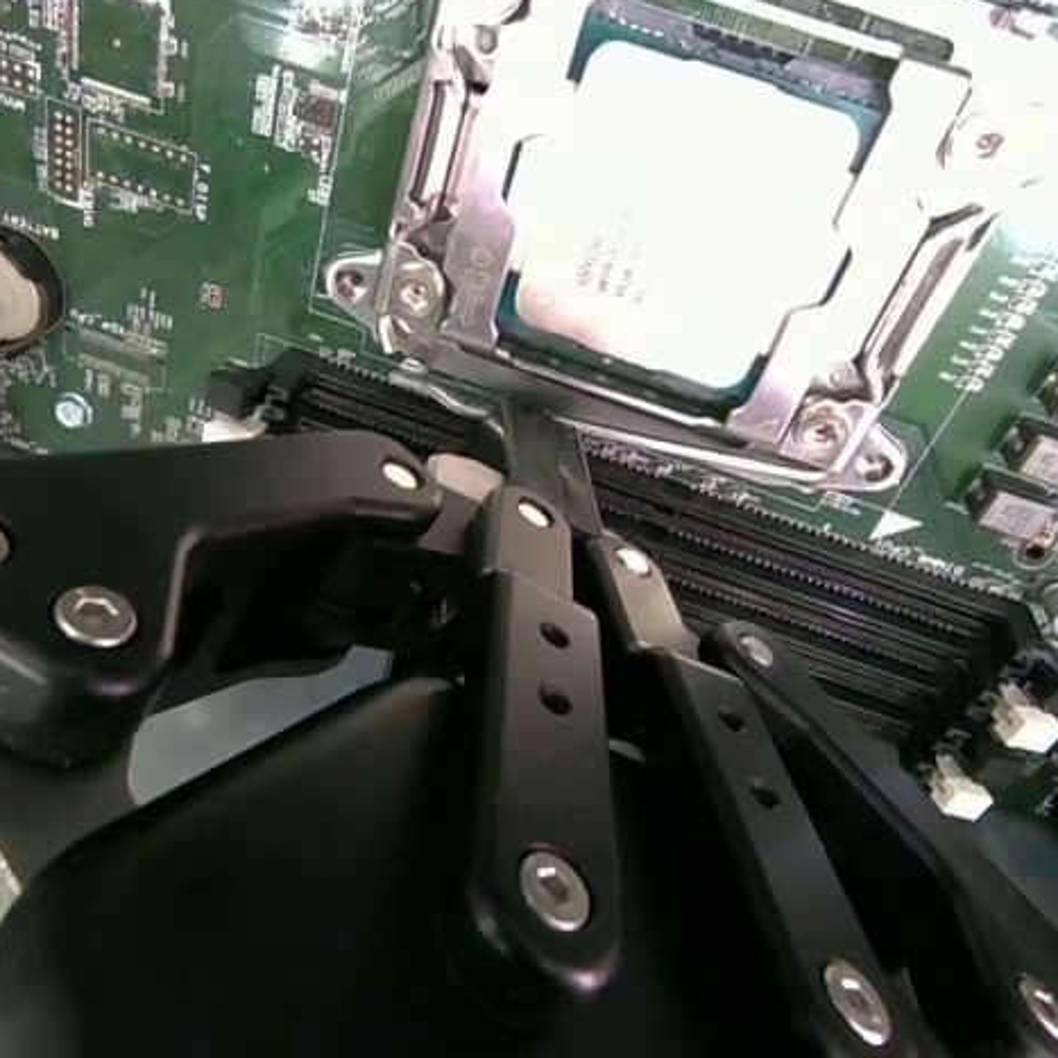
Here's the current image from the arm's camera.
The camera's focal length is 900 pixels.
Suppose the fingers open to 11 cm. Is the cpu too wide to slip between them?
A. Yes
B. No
B
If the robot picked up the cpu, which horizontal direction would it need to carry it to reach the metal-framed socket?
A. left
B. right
A
